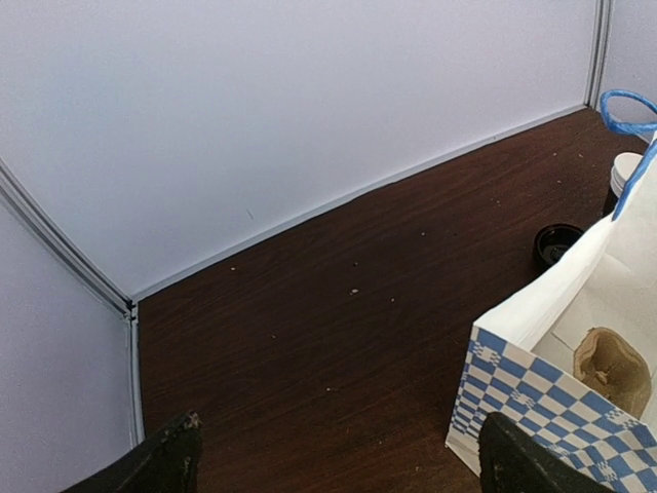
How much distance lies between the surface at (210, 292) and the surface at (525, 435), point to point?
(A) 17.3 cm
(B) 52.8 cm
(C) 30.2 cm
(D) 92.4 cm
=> B
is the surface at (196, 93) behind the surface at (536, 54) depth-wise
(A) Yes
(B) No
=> B
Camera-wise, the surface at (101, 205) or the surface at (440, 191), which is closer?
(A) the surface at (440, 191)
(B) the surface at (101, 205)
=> B
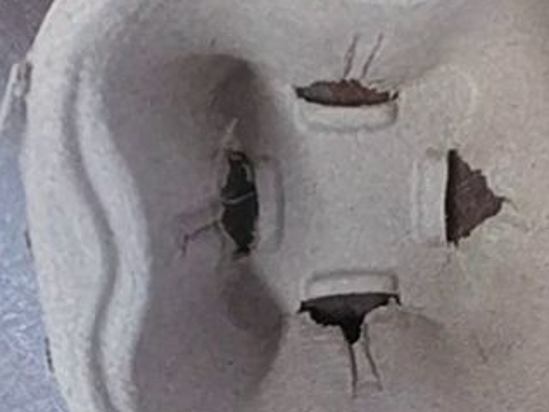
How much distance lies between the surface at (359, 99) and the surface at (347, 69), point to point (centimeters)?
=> 1.1 cm
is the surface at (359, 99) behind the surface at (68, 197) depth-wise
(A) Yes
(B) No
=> A
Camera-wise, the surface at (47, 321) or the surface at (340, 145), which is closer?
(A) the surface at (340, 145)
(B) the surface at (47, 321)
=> B
